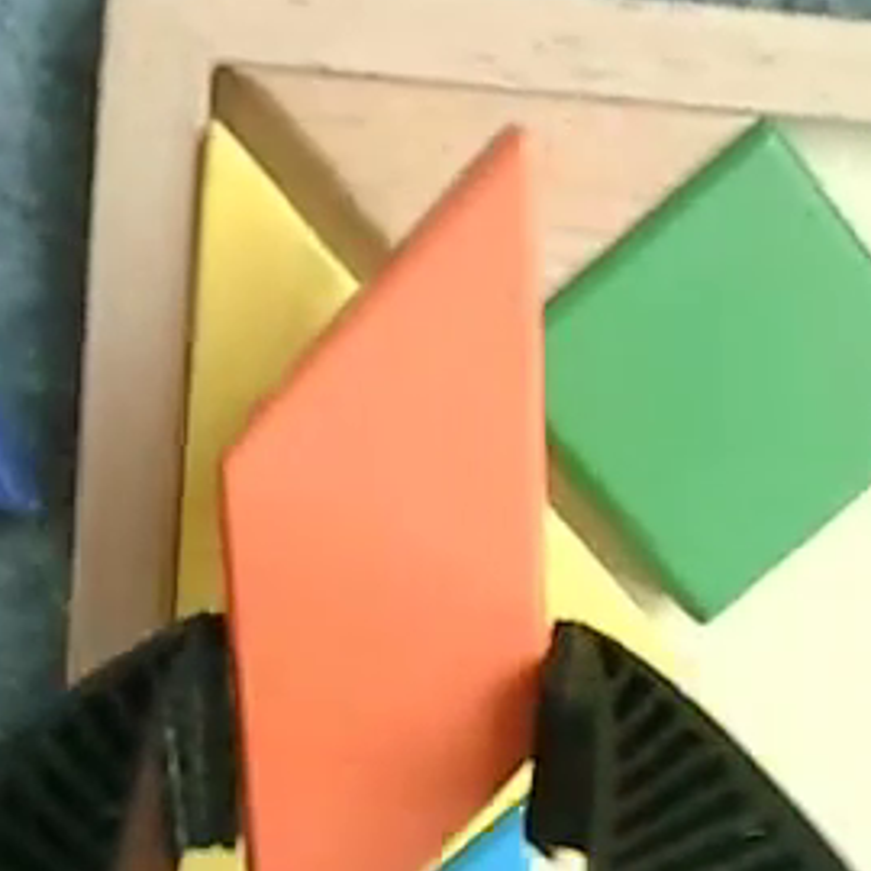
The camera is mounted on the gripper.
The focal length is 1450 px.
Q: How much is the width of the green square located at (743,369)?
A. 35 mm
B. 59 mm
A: A
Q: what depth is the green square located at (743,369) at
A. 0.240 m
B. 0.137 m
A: B
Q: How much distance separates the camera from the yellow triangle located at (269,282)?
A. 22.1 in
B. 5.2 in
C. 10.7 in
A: B
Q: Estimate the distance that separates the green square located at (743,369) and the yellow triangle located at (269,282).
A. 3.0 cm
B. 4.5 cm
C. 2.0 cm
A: B
